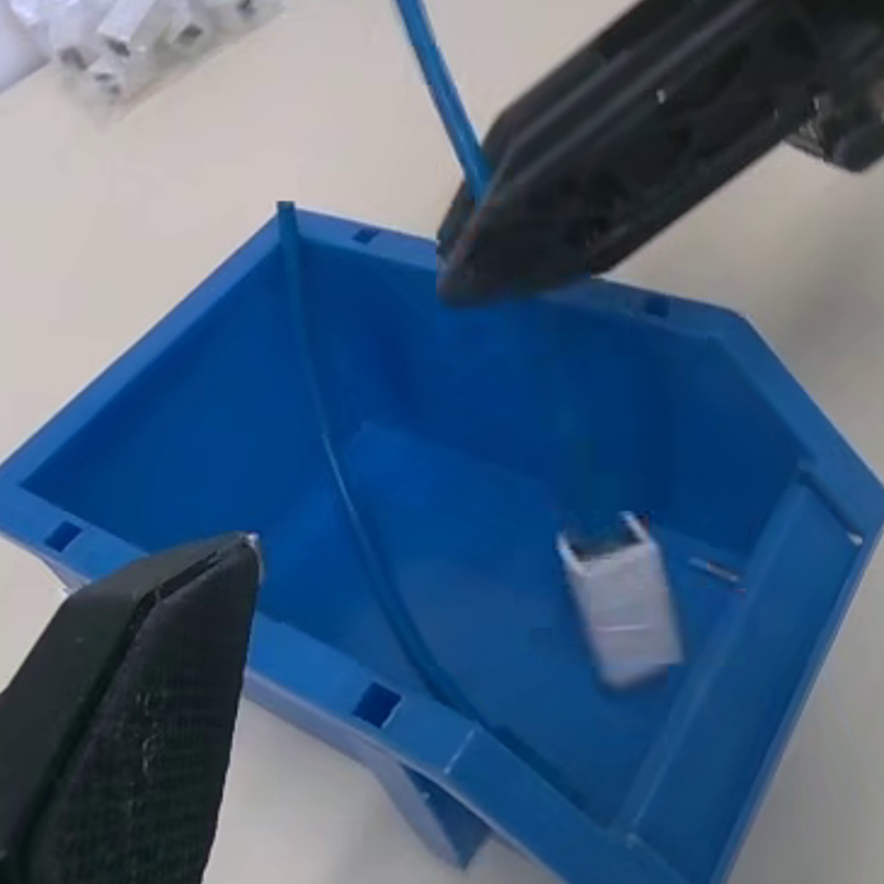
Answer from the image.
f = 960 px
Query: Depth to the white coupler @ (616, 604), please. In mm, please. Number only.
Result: 220
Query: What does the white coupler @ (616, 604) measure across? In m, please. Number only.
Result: 0.02
